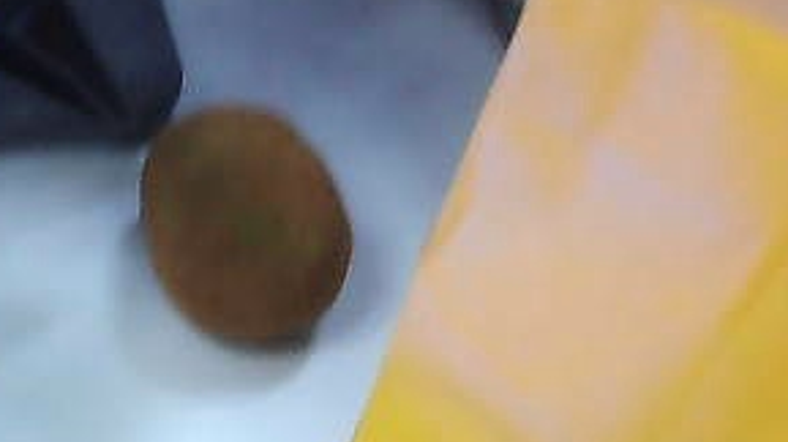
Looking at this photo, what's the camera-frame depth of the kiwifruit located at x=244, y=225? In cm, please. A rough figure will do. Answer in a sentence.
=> The kiwifruit located at x=244, y=225 sits 34 centimetres from the camera.
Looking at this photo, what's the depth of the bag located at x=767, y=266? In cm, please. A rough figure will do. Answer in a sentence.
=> The bag located at x=767, y=266 sits 17 centimetres from the camera.
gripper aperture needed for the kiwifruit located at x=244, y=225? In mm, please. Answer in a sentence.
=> From the image, the width of the kiwifruit located at x=244, y=225 is estimated at 61 millimetres.
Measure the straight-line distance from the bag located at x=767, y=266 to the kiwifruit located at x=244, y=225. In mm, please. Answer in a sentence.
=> The vector from the bag located at x=767, y=266 to the kiwifruit located at x=244, y=225 has a length of 185 millimetres.
